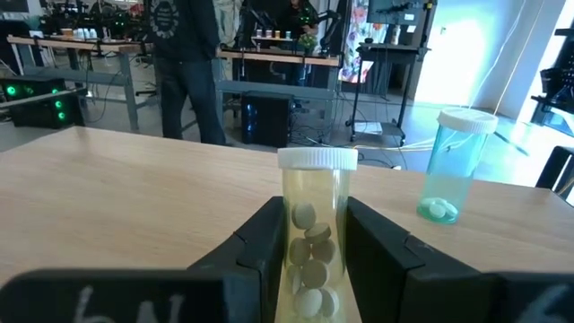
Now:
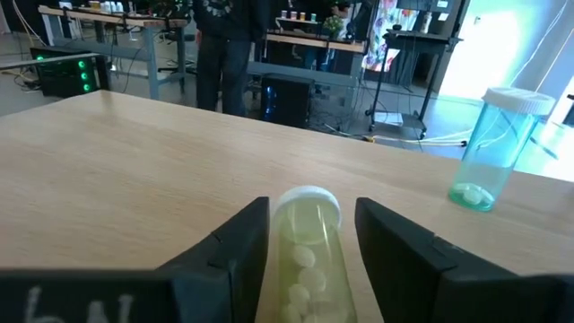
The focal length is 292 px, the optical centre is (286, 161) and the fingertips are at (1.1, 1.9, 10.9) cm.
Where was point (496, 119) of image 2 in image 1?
[452, 135]
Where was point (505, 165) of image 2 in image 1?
[465, 177]
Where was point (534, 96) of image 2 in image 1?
[481, 116]
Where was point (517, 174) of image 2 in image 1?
[478, 183]
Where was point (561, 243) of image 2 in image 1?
[519, 248]
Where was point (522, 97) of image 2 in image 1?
[470, 118]
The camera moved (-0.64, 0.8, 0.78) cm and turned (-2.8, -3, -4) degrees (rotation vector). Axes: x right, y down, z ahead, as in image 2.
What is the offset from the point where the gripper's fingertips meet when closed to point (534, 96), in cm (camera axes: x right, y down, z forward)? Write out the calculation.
Match in image 1: (481, 116)
Lens distortion: small
Without the rotation = (481, 116) rotated by (2.8, 3, 4) degrees = (509, 114)
Parallax in x = 509 - 534 = -25 px
Pixels from centre = 509 - 286 = 223 px
Depth = (focal length · move right - pixels from centre · move ahead) / parallax = (292 · (-0.64) - 223 · 0.78) / (-25) = (-186.88 - 173.94) / (-25) = -360.82 / (-25) = 14.4 cm
Right of the camera ≈ 12.4 cm
Down from the camera ≈ -3.3 cm
From the fingertips = (right, down, depth) - fingertips = (12.4, -3.3, 14.4) - (1.1, 1.9, 10.9) = (11.3, -5.2, 3.5) cm
If I closed now, would that point be between the fingertips? no
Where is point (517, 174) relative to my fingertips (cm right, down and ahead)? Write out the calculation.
Match in image 1: (478, 183)
Lens distortion: small, but the shift is too small to rely on once the turn is undone
Estimated depth ≈ 20.5 cm
Right of the camera ≈ 16.5 cm
Down from the camera ≈ 0.9 cm
From the fingertips = (right, down, depth) - fingertips = (16.5, 0.9, 20.5) - (1.1, 1.9, 10.9) = (15.4, -1.0, 9.6) cm
If I closed now, would that point be between the fingertips? no
